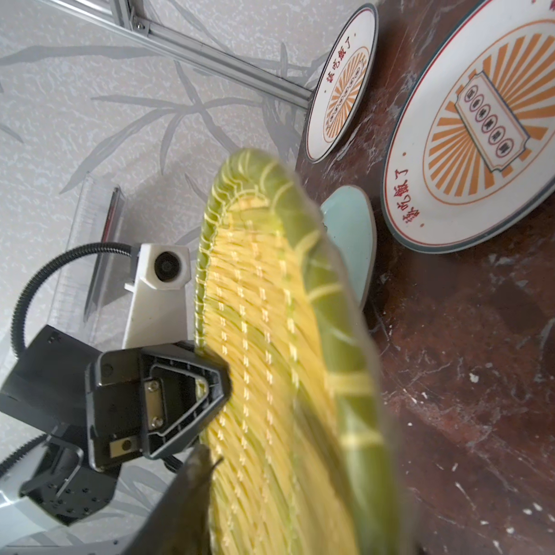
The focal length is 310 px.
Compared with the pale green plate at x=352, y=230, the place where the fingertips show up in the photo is lower.
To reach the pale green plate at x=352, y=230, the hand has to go right.
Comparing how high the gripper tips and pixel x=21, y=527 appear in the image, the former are higher.
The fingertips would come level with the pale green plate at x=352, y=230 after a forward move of 11.1 in.
